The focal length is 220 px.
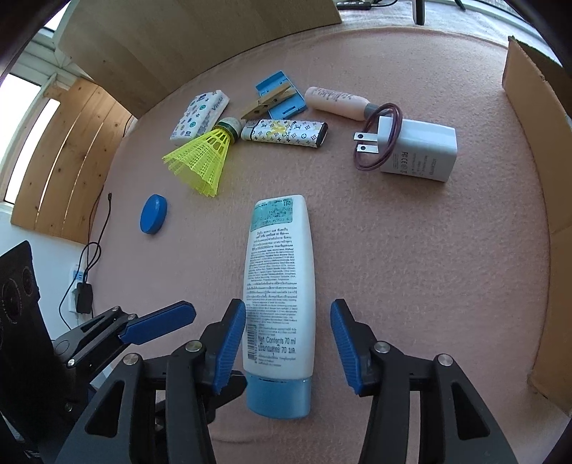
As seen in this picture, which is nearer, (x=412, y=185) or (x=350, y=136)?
(x=412, y=185)

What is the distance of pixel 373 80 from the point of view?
0.14 metres

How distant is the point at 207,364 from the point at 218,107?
0.26 meters

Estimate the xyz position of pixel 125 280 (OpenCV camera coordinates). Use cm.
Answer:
(-23.9, 4.8, 26.1)

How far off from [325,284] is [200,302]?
11.2 centimetres

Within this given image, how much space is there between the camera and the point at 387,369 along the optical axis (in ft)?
0.21

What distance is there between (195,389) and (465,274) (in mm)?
142

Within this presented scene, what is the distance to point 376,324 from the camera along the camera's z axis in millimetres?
116

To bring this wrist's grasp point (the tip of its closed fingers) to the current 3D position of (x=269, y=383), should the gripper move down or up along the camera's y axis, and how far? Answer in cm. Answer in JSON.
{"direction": "down", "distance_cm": 4.2}

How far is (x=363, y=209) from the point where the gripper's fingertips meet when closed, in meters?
0.08

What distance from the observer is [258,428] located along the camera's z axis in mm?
133

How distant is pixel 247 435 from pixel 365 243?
182mm

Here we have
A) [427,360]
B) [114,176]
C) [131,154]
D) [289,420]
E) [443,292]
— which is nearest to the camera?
[427,360]

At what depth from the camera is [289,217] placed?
0.14 metres

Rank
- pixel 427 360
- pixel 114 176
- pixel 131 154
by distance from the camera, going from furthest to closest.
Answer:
pixel 114 176
pixel 131 154
pixel 427 360

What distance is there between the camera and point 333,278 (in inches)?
5.26

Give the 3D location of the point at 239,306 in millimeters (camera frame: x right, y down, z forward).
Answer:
(-24, 30, 109)

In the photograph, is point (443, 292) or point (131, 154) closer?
point (443, 292)

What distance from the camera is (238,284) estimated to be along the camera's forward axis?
165 millimetres

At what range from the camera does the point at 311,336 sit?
0.12m

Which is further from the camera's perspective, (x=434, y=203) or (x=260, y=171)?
(x=260, y=171)

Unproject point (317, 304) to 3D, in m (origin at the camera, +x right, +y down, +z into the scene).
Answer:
(0.019, 0.036, 0.135)

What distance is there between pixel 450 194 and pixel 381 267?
67 millimetres

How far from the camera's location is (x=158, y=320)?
4.96 inches

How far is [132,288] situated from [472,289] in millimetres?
356

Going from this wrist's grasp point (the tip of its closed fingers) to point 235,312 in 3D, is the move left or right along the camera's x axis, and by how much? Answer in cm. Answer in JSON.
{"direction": "left", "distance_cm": 2.6}

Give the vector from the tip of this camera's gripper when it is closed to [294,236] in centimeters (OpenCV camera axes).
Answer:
(0.3, -4.3, 0.1)
